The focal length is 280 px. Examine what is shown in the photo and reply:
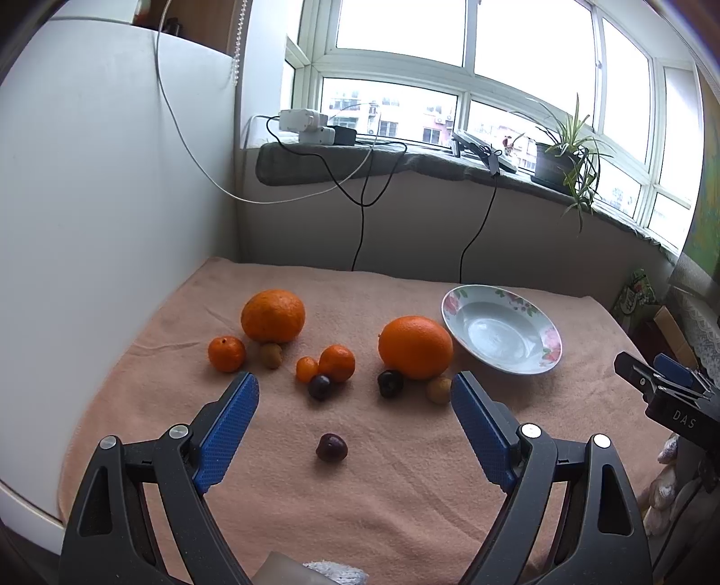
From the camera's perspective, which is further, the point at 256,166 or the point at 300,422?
the point at 256,166

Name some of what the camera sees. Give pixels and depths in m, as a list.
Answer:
- plate (501, 335): 0.339 m
- white power strip (306, 126): 0.463 m

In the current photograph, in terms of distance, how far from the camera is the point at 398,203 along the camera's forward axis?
1.694 feet

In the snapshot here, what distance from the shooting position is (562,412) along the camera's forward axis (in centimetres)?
22.9

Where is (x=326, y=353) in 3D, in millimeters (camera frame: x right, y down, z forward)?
(-27, 53, 264)

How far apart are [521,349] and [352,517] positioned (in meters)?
0.290

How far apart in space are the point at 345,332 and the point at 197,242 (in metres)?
0.294

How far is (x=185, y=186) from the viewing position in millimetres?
331

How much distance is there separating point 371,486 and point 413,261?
47.5 cm

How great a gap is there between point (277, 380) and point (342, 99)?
4.140 feet

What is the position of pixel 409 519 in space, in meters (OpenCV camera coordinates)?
(0.040, 0.162, 0.153)

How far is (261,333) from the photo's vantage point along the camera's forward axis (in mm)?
272

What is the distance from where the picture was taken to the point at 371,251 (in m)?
0.570

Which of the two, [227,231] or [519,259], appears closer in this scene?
[227,231]

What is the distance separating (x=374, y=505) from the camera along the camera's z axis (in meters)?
0.163

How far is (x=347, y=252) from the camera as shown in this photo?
0.573 metres

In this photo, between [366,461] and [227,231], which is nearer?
[366,461]

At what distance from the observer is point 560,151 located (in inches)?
18.03
